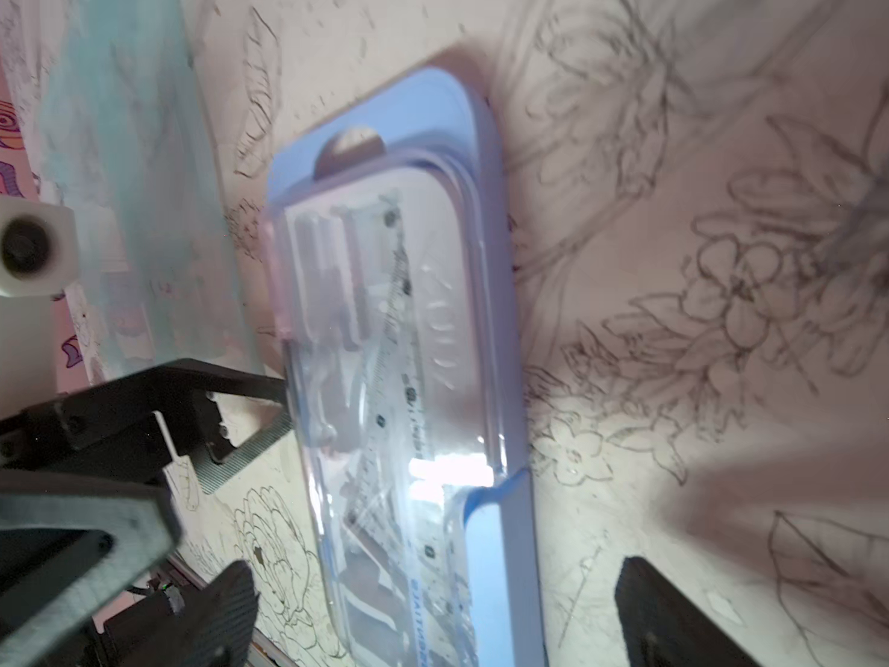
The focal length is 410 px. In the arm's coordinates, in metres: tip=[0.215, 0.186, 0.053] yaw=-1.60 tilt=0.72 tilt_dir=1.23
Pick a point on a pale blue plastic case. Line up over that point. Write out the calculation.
Pale blue plastic case: pixel (394, 303)
Going straight down, the gripper lands at: (500, 522)
Error right in the image ~ -0.040 m
Error up in the image ~ 0.055 m
Image right, in the arm's axes = (cos(yaw), sin(yaw)) = (cos(-1.60), sin(-1.60)) = (-0.029, -1.000)
Image up, in the arm's axes = (-sin(yaw), cos(yaw)) = (1.000, -0.029)
Move = error right * image right + error up * image up = -0.040 * (-0.029, -1.000) + 0.055 * (1.000, -0.029) = (0.056, 0.038) m
Goal = tip + move = (0.215, 0.186) + (0.056, 0.038) = (0.271, 0.224) m
Length of the move = sqrt(0.056**2 + 0.038**2) = 0.068 m
Lined up before the move (within 0.02 m)? 0.068 >= 0.02, so no
